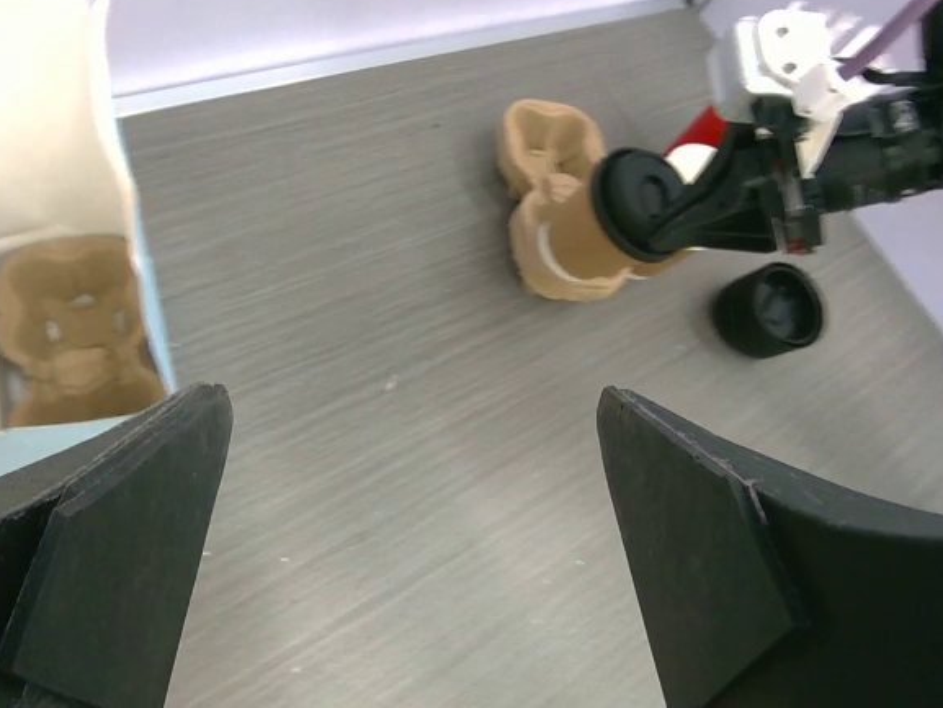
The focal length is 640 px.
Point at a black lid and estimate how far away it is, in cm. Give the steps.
Pixel: (768, 314)
Edges: (721, 336), (816, 292)
Size in pixels = sqrt((816 - 721)**2 + (336 - 292)**2) = 105 px
Actual size ~ 10.2 cm
Depth = focal length * actual size / size in pixels = 640 * 10.2 / 105 = 62.2 cm
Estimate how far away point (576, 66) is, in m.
0.79
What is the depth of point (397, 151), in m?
0.66
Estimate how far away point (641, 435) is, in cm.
12.1
